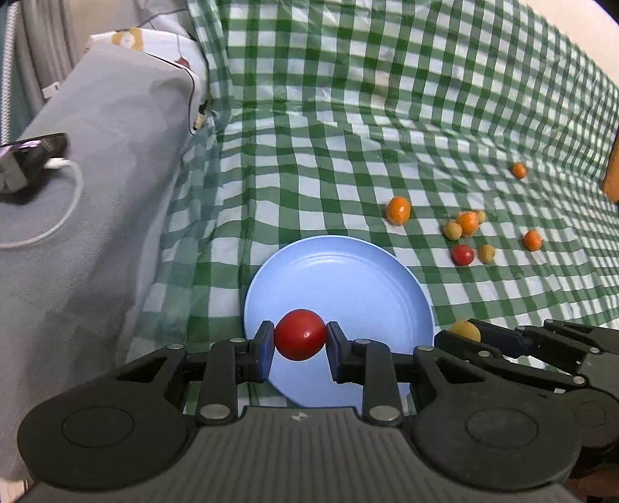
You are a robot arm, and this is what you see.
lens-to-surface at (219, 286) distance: 11 in
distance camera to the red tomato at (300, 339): 5 in
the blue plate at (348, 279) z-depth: 13 in
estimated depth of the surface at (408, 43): 17 in
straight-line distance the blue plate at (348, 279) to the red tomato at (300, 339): 8 in
